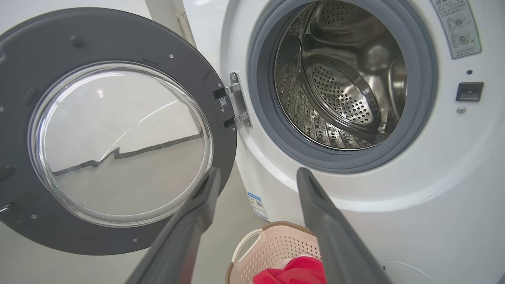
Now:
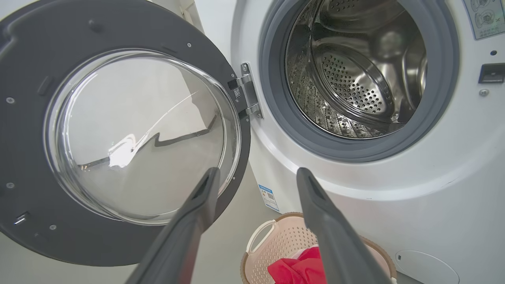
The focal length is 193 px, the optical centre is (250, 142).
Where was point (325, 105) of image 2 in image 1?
[314, 115]
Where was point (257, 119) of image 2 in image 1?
[246, 127]
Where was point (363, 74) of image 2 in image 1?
[352, 85]
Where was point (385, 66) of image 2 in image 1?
[372, 78]
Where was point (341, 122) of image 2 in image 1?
[330, 131]
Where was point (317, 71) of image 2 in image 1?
[307, 81]
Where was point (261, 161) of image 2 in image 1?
[249, 169]
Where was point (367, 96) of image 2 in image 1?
[355, 107]
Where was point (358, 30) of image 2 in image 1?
[347, 42]
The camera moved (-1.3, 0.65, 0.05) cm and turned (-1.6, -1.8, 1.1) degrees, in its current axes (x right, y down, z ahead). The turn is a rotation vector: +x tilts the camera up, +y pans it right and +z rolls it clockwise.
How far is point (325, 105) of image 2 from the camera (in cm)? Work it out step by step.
Same point in image 1: (314, 115)
Lens distortion: small
With the camera's turn undone = (314, 115) rotated by (1.6, 1.8, -1.1) degrees = (321, 108)
Disparity in x = 321 - 325 = -4 px, too small to triangulate
Depth ≈ 63.4 cm
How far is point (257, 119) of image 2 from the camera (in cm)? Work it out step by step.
Same point in image 1: (246, 127)
Lens distortion: small
With the camera's turn undone = (246, 127) rotated by (1.6, 1.8, -1.1) degrees = (252, 122)
Disparity in x = 252 - 257 = -5 px, too small to triangulate
Depth ≈ 48.9 cm
